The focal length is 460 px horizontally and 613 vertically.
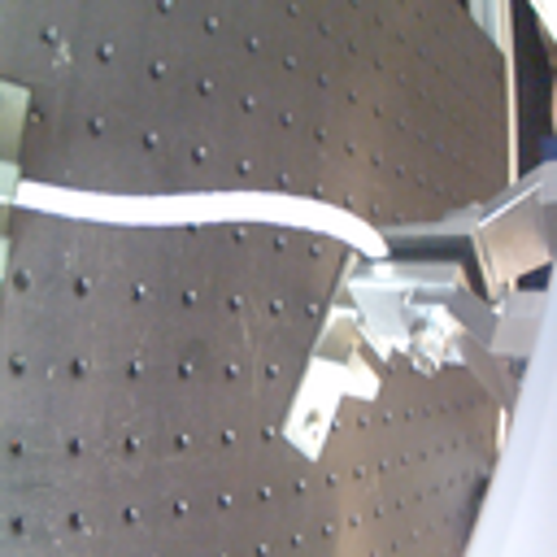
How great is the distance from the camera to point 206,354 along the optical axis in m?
0.20

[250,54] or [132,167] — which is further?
[250,54]

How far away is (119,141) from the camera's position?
0.584ft

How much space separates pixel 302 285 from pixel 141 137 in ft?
0.34

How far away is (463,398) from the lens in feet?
1.17

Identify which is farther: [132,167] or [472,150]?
[472,150]

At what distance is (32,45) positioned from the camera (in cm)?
15.4

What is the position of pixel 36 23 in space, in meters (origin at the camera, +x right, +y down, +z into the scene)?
(-0.094, -0.075, 0.155)

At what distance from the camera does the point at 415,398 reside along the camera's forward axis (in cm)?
30.9

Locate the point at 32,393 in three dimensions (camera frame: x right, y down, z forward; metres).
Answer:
(-0.092, 0.033, 0.157)

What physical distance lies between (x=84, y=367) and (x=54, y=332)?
16mm

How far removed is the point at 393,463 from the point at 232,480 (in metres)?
0.13

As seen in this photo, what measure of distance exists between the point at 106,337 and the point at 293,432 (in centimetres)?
10.7

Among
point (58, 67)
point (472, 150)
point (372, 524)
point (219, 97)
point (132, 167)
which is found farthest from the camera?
point (472, 150)

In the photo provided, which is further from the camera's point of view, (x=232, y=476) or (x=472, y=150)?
(x=472, y=150)

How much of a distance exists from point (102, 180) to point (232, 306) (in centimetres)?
7.6

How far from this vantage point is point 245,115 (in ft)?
0.71

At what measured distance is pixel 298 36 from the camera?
0.24 metres

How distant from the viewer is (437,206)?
1.060ft

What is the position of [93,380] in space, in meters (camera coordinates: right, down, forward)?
(-0.073, 0.031, 0.172)

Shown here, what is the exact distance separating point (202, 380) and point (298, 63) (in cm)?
13.5

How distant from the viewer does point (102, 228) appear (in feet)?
0.57

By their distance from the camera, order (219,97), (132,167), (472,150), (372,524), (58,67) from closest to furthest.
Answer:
(58,67), (132,167), (219,97), (372,524), (472,150)
